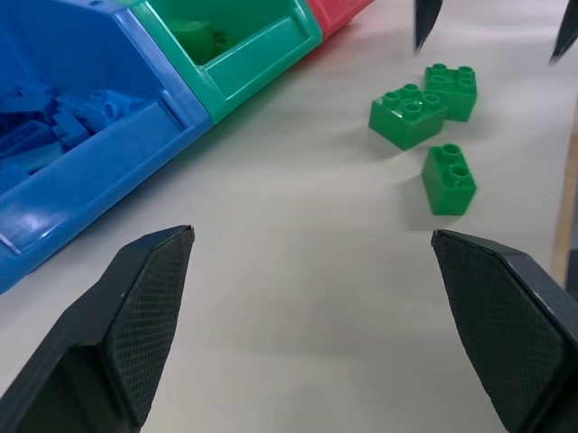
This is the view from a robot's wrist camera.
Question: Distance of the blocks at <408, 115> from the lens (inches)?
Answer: 7.9

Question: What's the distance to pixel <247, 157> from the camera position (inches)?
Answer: 8.4

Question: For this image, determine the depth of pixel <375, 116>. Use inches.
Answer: 8.7

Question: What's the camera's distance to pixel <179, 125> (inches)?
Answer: 7.0

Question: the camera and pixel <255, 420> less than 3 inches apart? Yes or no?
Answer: no

